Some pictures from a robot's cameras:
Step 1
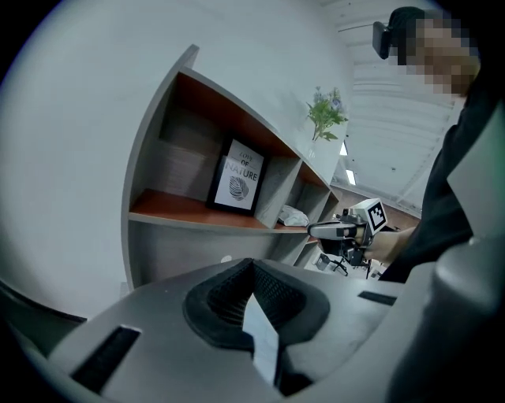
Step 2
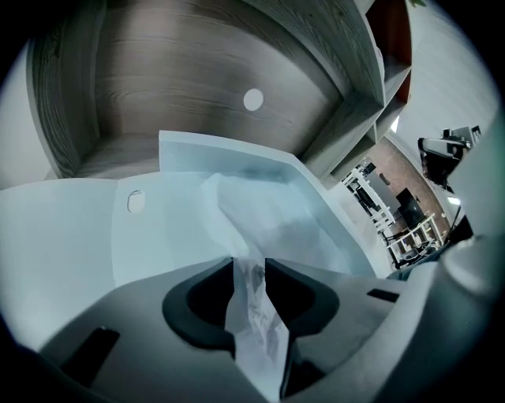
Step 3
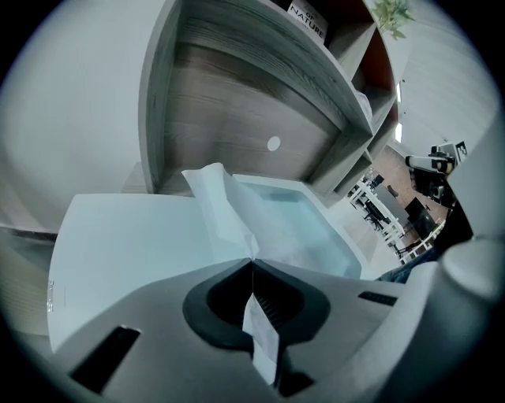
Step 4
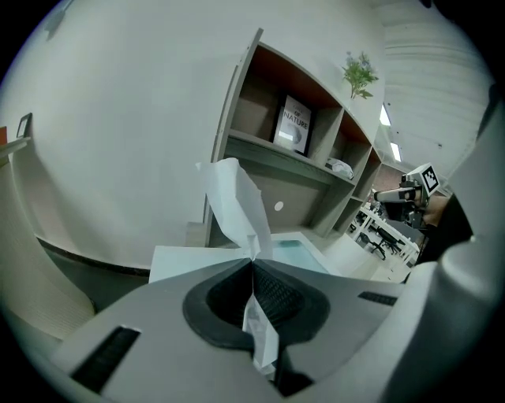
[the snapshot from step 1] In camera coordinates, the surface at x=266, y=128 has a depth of 20 centimetres.
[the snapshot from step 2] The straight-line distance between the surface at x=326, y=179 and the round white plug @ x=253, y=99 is 44 centimetres.
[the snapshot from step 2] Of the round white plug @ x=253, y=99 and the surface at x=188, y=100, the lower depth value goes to the surface at x=188, y=100.
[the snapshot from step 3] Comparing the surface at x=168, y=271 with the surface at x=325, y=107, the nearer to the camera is the surface at x=168, y=271.
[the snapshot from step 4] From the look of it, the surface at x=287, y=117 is 33 centimetres from the camera.
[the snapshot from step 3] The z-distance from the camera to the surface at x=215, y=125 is 26 centimetres.
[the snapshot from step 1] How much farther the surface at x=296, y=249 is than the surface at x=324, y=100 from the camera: 26 centimetres.
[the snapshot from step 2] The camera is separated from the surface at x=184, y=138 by 11 centimetres.
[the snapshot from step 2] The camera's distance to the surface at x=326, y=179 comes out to 48 centimetres.
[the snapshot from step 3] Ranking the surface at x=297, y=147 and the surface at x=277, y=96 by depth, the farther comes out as the surface at x=297, y=147.
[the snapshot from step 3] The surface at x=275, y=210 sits 28 centimetres from the camera.
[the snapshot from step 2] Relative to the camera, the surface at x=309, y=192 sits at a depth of 18 centimetres.
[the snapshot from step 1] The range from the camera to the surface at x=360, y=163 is 264 centimetres.
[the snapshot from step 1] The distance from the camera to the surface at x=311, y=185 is 55 centimetres.
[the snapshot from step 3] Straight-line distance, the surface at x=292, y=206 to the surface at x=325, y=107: 35 centimetres.
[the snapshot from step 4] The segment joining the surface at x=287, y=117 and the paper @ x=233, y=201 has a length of 37 centimetres.
